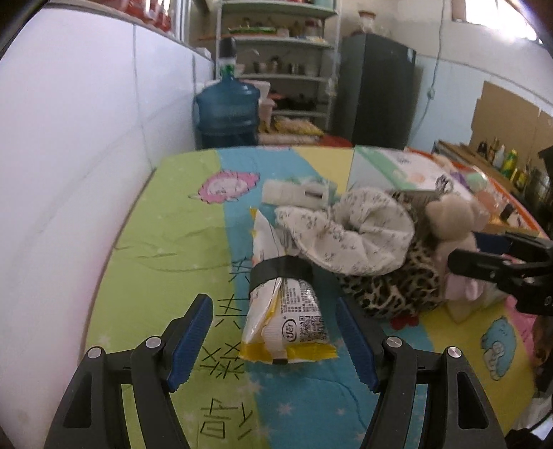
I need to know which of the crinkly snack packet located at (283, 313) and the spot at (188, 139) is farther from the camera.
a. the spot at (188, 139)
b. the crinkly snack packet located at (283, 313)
a. the spot at (188, 139)
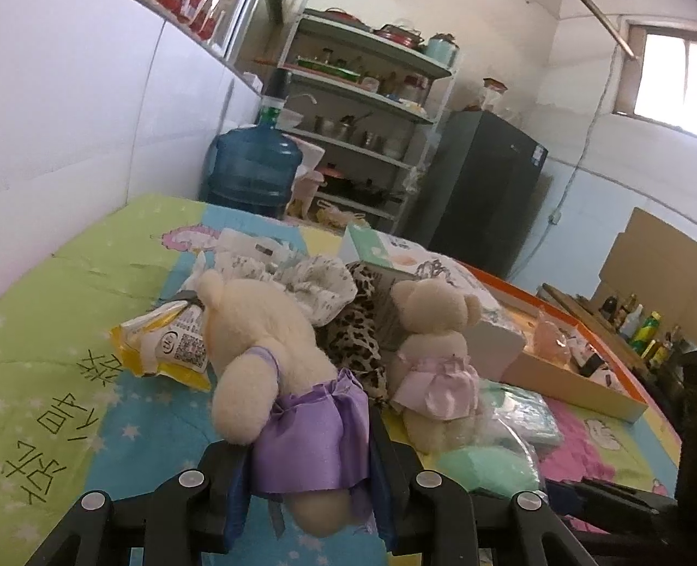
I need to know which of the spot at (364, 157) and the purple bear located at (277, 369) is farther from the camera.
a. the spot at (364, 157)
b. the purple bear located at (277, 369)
a. the spot at (364, 157)
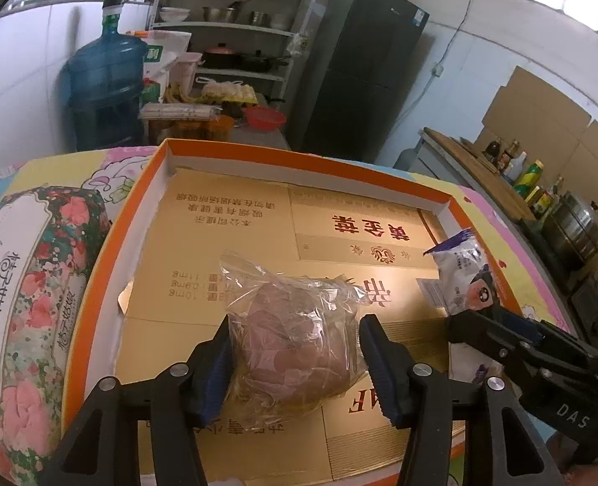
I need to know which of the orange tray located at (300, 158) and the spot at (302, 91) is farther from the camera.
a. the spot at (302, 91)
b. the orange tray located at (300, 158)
a. the spot at (302, 91)
